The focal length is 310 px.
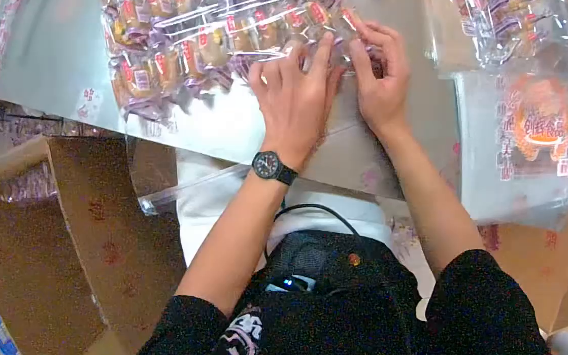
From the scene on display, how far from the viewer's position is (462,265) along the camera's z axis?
1.062ft

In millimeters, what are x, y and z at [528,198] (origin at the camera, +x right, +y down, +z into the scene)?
(448, 53, 441)

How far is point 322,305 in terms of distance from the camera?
1.356 ft

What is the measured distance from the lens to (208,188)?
525 millimetres

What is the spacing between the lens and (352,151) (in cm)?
42.0

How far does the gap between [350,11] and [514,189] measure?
403mm

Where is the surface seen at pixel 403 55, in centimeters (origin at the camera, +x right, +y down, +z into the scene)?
(15.0, -14.7, 34.6)

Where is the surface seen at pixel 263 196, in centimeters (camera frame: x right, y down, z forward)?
(-2.4, 2.2, 36.2)

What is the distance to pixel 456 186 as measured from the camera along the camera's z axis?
17.08 inches

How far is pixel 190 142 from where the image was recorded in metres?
0.42

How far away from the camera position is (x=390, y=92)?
0.35 meters

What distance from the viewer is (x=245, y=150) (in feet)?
1.47

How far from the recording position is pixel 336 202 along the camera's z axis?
0.52 meters
